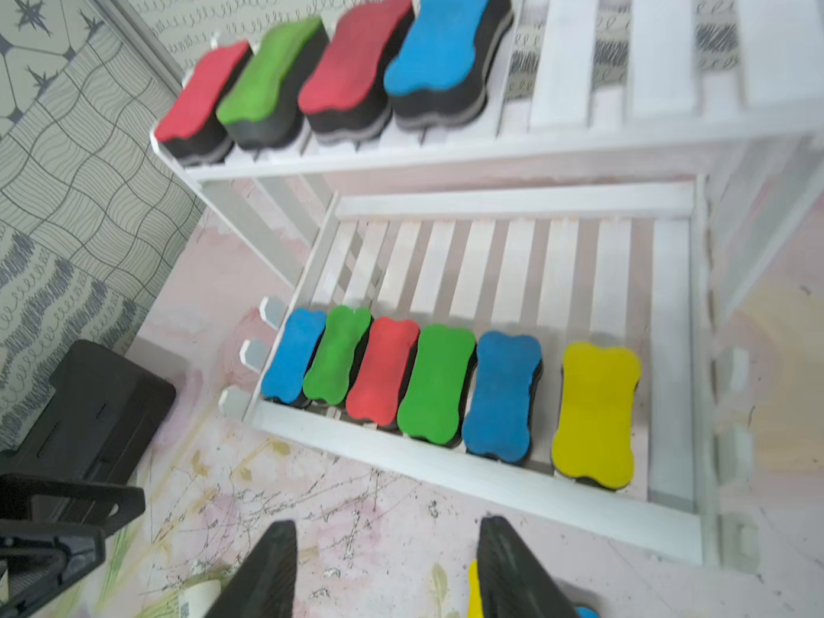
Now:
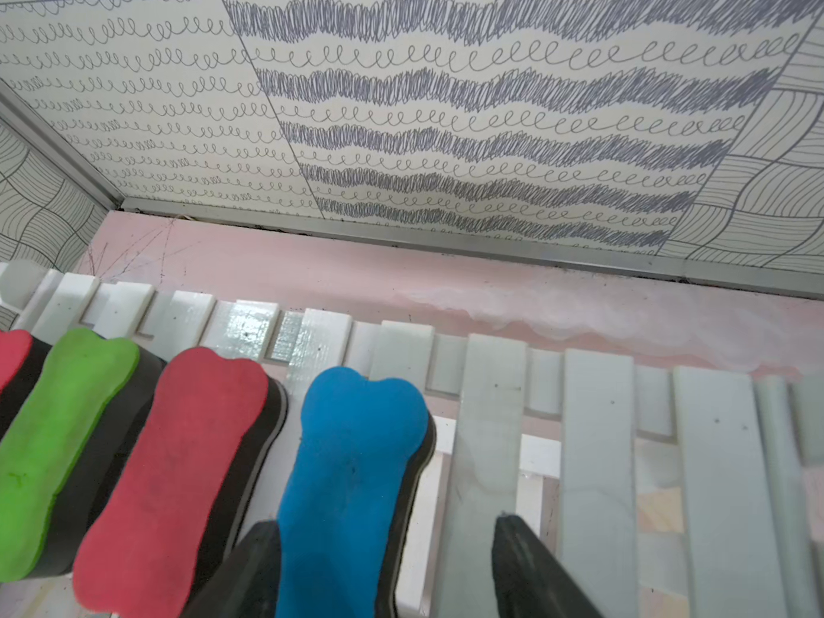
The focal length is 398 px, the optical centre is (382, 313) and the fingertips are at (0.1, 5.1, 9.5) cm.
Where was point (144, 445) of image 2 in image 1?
[332, 46]
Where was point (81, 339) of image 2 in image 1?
[277, 32]
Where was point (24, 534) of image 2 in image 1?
[263, 95]
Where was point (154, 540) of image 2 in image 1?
[345, 71]
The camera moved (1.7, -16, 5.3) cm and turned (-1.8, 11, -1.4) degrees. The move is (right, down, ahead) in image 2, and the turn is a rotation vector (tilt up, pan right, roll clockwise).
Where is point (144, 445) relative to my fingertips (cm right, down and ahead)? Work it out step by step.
Match in image 1: (332, 46)
Lens distortion: small, but non-square pixels can throw off triangulation
Estimated depth ≈ 12.0 cm
Right of the camera ≈ -7.2 cm
Down from the camera ≈ 3.7 cm
Offset = (right, down, depth) - fingertips = (-7.2, 3.7, 12.0) - (0.1, 5.1, 9.5) = (-7.3, -1.4, 2.5) cm
Is that point where the fingertips would close? no
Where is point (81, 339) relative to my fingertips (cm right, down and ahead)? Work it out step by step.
Match in image 1: (277, 32)
Lens distortion: small
With the camera's turn undone = (277, 32) rotated by (1.8, -11, 1.4) degrees = (194, -13)
Shift in y = -13 - 339 = -352 px
Pixels from centre = -13 - 313 = -326 px
Depth = (focal length * move down - pixels from centre * move ahead) / shift = (398 * (-16) - (-326) * 5.3) / (-352) = (-6368 - (-1727.8)) / (-352) = -4640.2 / (-352) = 13.2 cm
Right of the camera = (x - centre x) * depth / focal length = (81 - 382) * 13.2 / 398 = -10.0 cm
Down from the camera = (y - centre y) * depth / focal length = (339 - 313) * 13.2 / 398 = 0.9 cm
Offset = (right, down, depth) - fingertips = (-10.0, 0.9, 13.2) - (0.1, 5.1, 9.5) = (-10.1, -4.2, 3.7) cm
Is that point where the fingertips would close? no
